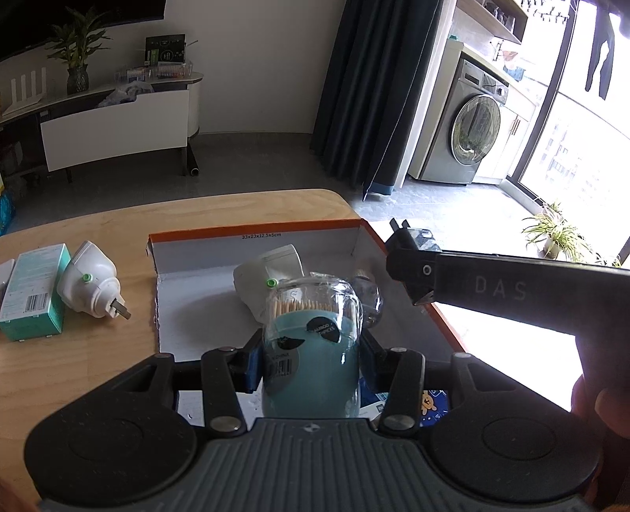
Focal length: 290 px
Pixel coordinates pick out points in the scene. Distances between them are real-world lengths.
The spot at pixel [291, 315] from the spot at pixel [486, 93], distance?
Roughly 191.2 cm
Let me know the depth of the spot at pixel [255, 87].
Roughly 132.0 cm
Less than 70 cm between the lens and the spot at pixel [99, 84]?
No
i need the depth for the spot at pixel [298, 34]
Roughly 115.9 cm
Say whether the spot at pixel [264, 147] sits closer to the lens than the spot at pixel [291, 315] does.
No
